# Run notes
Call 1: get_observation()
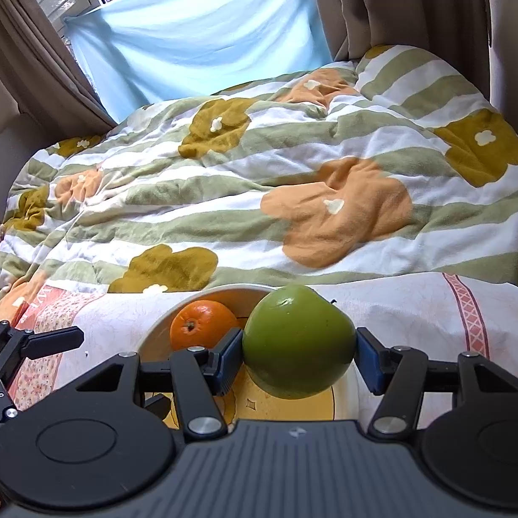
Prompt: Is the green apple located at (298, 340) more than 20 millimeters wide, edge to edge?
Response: yes

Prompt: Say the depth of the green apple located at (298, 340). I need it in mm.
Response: 117 millimeters

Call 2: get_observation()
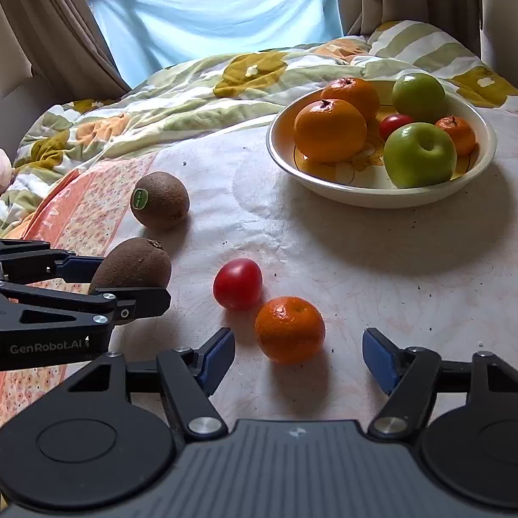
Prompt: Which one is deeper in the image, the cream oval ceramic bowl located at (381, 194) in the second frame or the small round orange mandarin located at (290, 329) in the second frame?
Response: the cream oval ceramic bowl

